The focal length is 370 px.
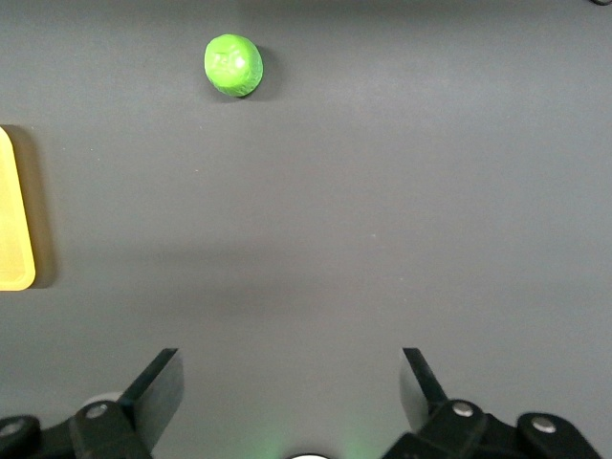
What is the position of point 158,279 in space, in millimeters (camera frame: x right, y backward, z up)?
(-246, -605, -80)

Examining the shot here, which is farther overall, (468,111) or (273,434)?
(273,434)

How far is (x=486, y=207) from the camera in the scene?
0.564m

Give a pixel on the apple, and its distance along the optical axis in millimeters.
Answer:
[234,65], 462 millimeters

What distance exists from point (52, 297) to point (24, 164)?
0.221 metres

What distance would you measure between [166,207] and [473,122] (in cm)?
47.9

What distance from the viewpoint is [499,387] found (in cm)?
63.7

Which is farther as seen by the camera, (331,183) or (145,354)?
(145,354)

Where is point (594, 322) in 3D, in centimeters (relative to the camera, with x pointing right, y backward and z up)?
(47.2, -60.4, -15.1)

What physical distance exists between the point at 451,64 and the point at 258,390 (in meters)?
0.606

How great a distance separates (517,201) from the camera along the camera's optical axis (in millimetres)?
560

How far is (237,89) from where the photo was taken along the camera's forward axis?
0.493 meters

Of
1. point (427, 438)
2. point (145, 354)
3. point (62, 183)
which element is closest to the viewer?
point (427, 438)

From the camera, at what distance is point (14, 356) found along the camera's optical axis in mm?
646

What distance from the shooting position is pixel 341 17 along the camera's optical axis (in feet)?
1.664

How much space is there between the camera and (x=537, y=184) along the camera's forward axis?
55.3 centimetres

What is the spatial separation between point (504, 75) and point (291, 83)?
11.90 inches

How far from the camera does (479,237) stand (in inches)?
22.65
